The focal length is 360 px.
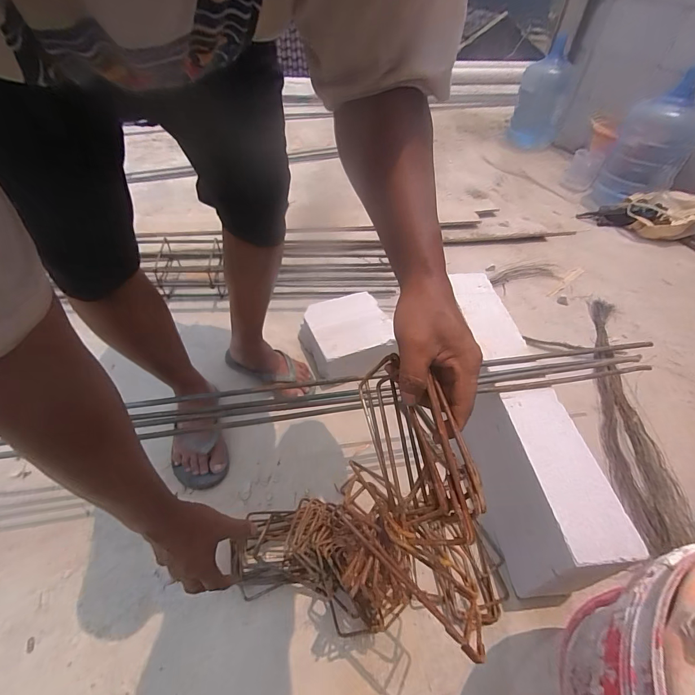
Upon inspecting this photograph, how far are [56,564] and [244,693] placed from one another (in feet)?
1.282

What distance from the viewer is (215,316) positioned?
1096 millimetres

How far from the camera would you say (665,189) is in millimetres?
1758

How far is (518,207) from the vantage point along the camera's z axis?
173.7cm

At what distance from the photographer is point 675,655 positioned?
0.244 meters

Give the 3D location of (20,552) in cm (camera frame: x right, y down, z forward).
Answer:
(-57.9, 36.3, 63.8)

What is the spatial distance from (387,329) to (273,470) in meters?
0.433

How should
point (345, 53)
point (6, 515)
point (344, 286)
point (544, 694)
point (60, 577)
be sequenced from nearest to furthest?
point (345, 53)
point (544, 694)
point (60, 577)
point (6, 515)
point (344, 286)

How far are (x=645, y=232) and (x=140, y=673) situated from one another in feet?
7.400

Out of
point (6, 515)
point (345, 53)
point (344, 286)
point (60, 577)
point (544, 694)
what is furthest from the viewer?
point (344, 286)

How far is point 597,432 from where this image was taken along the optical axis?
2.769ft

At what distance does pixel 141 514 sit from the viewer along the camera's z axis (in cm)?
34.8

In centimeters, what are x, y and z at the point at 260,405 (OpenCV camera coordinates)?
(-20.8, 13.9, 86.6)

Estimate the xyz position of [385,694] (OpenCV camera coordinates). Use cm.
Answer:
(5.5, 50.4, 52.4)

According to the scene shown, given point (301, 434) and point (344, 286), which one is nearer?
point (301, 434)

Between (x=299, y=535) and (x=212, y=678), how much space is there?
8.81 inches

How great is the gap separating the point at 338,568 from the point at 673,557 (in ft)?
1.353

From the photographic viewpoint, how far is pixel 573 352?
1009 millimetres

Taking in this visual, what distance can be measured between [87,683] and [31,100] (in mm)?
770

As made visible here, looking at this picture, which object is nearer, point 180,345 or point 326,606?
point 326,606

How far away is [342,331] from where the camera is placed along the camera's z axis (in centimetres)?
90.7

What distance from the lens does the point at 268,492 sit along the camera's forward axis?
2.371ft
